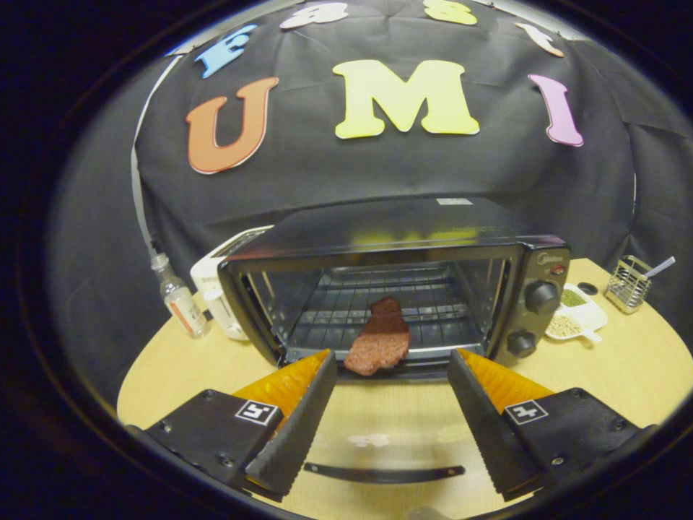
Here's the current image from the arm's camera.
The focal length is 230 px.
Estimate the true distance between the white dish at 580,314 and the white appliance at 214,288. (in inches) Just the number. -> 22.8
Please compute the straight-line distance between point 501,122 and point 388,161. (in inches) Just the number. -> 13.1
distance point 299,300 and point 462,317
(in inches) Just the number. -> 8.8
Between point 561,266 and point 258,250, what's the distance (inches)? Just the number. -> 11.0
Compute the depth difference, point 501,122 minus the white dish at 580,314. (in inches) Just the number. -> 6.5
